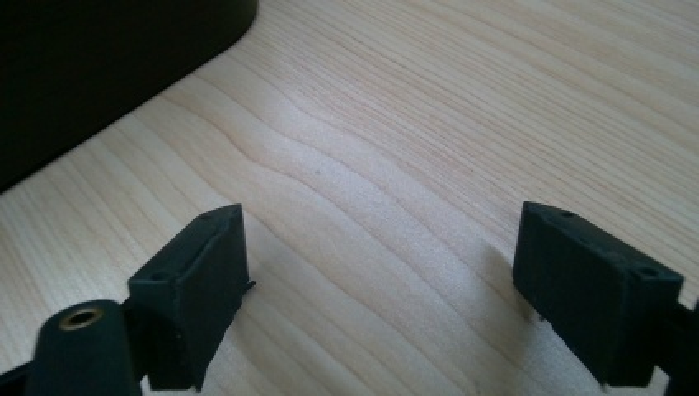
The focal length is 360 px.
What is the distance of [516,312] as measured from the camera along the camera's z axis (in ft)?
0.316

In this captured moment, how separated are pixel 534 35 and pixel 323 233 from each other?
128 millimetres

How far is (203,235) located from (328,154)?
0.060m

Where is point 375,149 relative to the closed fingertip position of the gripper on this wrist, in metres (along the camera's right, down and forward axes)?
(0.000, -0.023, 0.011)

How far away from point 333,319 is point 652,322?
67mm

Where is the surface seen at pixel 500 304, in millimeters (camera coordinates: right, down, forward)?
(41, 29, 97)

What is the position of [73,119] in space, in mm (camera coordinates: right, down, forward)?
(-92, -26, 118)

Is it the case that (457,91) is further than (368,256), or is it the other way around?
(457,91)

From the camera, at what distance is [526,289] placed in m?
0.088

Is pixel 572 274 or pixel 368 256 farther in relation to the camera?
pixel 368 256

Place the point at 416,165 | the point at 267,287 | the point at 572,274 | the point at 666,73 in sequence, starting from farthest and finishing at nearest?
1. the point at 666,73
2. the point at 416,165
3. the point at 267,287
4. the point at 572,274

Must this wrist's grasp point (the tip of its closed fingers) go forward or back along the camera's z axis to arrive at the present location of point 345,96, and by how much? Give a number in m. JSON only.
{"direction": "forward", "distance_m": 0.024}

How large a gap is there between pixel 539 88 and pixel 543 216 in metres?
0.083

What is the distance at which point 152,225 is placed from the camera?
11.0 cm

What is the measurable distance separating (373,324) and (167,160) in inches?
3.41

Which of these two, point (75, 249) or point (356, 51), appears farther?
point (356, 51)

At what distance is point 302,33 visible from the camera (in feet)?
0.509

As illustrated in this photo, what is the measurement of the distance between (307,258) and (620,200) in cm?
10.0

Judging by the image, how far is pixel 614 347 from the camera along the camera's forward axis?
0.201 ft

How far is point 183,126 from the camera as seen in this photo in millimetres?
129

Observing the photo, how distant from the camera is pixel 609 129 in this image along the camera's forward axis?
0.128 meters

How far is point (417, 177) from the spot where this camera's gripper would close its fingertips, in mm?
20

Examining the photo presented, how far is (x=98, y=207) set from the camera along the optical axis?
113 mm

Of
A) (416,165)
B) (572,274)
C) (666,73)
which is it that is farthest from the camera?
(666,73)

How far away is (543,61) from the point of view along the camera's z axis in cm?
14.6

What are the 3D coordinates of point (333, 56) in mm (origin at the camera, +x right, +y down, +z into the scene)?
(-6, -58, 147)

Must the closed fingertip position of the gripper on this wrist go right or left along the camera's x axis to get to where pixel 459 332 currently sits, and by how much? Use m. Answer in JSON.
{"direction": "right", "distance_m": 0.020}
